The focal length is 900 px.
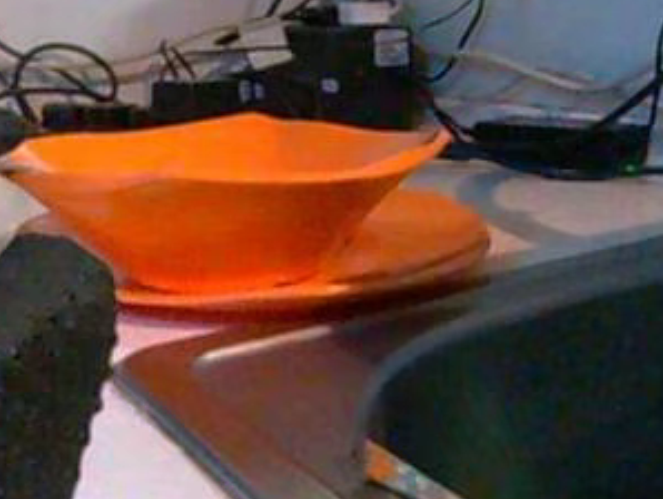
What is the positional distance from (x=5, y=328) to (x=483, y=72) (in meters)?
0.770

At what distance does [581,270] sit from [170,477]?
22.4 centimetres

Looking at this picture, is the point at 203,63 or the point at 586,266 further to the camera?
the point at 203,63

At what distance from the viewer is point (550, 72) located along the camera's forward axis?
0.733 metres

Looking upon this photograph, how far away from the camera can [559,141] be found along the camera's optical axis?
62.3 cm

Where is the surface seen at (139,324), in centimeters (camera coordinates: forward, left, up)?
(35.9, 7.6, -2.9)

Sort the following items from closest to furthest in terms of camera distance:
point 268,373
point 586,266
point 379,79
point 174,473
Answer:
point 174,473
point 268,373
point 586,266
point 379,79

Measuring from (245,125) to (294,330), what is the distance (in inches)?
7.67

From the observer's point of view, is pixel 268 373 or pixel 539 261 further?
pixel 539 261

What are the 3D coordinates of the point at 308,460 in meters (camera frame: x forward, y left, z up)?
(0.241, 0.006, -0.055)

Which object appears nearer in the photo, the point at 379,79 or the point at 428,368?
the point at 428,368

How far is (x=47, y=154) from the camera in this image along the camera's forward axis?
0.398m

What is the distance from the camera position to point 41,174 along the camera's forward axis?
337 mm

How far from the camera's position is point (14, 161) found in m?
0.356

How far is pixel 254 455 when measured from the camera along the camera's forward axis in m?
0.243

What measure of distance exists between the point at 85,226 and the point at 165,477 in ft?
0.460

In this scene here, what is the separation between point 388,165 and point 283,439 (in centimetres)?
14.0

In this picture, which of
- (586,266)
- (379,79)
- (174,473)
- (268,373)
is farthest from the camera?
(379,79)

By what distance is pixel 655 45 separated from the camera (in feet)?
2.069

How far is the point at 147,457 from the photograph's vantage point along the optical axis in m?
0.257

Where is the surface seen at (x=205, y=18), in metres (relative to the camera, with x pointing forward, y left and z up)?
(0.950, 0.134, 0.247)

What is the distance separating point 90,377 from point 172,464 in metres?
0.169

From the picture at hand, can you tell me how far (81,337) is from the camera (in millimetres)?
88
